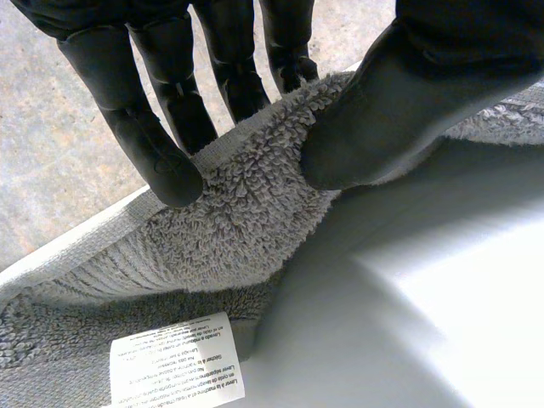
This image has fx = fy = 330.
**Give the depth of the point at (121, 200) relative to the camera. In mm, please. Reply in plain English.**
Looking through the camera, the point at (121, 200) is about 647 millimeters away.

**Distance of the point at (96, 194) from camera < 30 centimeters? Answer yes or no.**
no

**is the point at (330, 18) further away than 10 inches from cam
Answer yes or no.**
yes

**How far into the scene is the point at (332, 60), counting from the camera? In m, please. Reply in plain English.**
In this image, the depth of the point at (332, 60) is roughly 0.732 meters.

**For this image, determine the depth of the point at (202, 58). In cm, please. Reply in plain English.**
The point at (202, 58) sits 63.6 centimeters from the camera.

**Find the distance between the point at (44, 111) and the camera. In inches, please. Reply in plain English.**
The point at (44, 111) is at a depth of 22.3 inches.

